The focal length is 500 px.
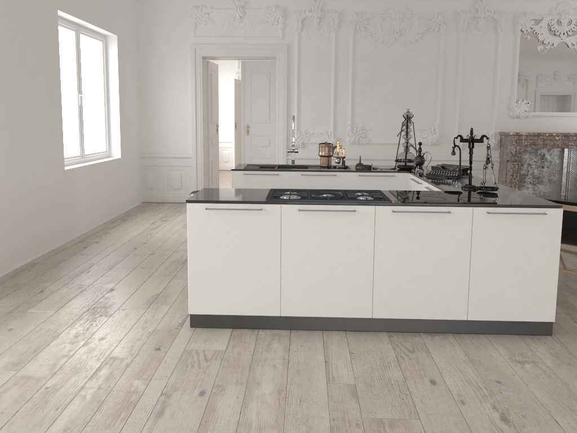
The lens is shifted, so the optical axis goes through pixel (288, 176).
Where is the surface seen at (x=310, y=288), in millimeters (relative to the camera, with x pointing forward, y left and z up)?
(3340, -149, -749)

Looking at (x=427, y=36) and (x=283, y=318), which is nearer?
(x=283, y=318)

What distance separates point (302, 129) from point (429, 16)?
2.68m

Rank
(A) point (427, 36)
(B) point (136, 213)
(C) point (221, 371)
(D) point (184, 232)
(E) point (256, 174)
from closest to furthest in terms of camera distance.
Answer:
1. (C) point (221, 371)
2. (E) point (256, 174)
3. (D) point (184, 232)
4. (B) point (136, 213)
5. (A) point (427, 36)

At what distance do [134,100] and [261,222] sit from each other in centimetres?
544

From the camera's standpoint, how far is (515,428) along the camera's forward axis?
7.64 ft

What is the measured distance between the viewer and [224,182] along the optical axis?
1104 cm

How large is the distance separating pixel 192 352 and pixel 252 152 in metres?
5.94

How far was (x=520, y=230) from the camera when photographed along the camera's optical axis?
3.25m

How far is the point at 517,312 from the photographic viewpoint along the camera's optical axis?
331 cm

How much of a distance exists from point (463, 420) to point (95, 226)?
538 cm

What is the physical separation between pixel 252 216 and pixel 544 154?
665 cm

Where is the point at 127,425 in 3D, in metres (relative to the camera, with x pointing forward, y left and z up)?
(2.33, 0.75, -1.16)

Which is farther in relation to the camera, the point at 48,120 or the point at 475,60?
the point at 475,60

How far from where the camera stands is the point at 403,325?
11.0ft

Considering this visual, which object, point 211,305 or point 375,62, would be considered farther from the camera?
point 375,62

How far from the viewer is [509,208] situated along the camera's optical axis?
3.23 meters

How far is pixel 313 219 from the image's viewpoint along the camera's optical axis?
3.28 meters

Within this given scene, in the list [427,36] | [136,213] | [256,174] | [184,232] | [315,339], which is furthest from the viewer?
[427,36]

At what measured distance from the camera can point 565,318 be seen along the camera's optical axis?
11.9 ft

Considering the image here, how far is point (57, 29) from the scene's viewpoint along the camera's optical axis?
5485 mm

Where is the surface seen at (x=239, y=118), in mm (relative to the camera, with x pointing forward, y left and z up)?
(13066, 1293, 1534)

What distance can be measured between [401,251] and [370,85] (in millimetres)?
5182
